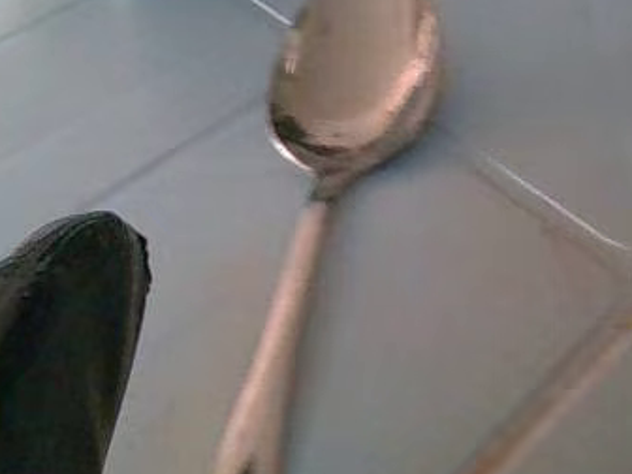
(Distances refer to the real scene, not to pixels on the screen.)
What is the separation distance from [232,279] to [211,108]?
0.199 ft

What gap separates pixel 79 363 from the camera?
0.08m

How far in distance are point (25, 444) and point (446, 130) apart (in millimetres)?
110

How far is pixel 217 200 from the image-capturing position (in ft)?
0.51

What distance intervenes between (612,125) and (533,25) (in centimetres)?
4.5

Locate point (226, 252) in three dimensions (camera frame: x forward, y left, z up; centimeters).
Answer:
(14.3, 1.7, -0.3)

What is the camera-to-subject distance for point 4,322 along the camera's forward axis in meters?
0.07

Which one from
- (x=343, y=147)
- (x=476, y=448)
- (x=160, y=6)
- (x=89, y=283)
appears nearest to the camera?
(x=89, y=283)

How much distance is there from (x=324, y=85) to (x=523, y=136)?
4.4 centimetres

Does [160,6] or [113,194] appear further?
[160,6]

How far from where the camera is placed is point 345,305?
0.13 meters

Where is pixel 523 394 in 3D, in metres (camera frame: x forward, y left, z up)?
(0.109, -0.030, -0.023)

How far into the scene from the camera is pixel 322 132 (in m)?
0.16

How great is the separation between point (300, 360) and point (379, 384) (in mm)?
14

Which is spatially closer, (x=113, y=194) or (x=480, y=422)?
(x=480, y=422)

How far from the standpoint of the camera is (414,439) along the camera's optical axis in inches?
4.25

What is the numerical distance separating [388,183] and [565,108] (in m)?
0.04

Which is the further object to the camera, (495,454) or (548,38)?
(548,38)

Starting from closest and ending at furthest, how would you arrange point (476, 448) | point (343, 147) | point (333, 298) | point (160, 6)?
point (476, 448) → point (333, 298) → point (343, 147) → point (160, 6)

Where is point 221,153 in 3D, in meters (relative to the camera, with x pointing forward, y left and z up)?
(0.167, 0.021, 0.018)

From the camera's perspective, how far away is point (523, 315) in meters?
0.12

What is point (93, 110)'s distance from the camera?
0.20 meters

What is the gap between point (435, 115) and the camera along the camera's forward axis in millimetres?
160
